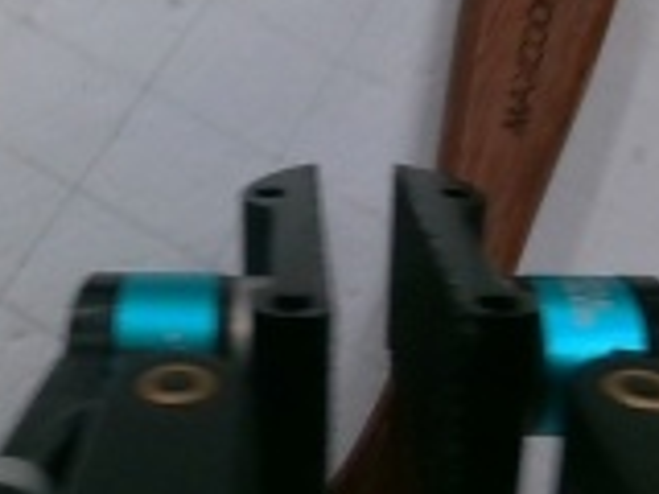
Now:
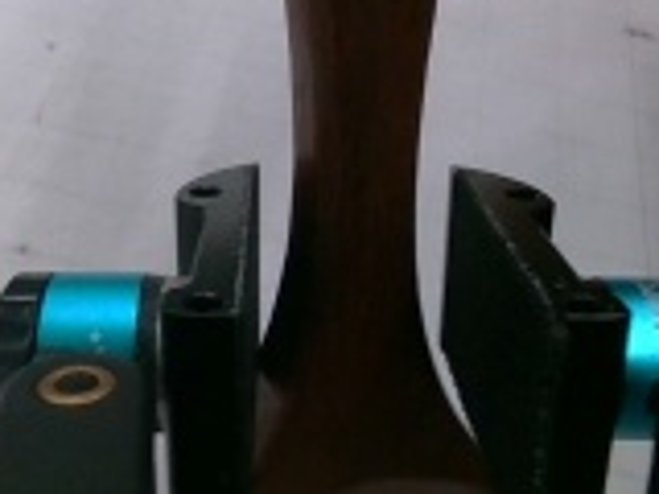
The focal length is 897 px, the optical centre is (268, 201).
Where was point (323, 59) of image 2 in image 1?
moved
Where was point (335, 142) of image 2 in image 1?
moved
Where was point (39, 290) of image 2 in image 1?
on the gripper
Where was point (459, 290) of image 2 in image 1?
on the gripper
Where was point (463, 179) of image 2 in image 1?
on the gripper
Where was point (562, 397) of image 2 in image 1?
on the gripper
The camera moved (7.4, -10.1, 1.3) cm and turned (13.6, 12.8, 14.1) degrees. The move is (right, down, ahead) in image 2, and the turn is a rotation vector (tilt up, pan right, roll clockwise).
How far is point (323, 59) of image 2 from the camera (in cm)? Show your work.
Match in image 1: it moved, so can't triangulate
Depth by eye ≈ 9.3 cm
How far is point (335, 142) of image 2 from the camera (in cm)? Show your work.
Match in image 1: it moved, so can't triangulate
Depth by eye ≈ 9.4 cm
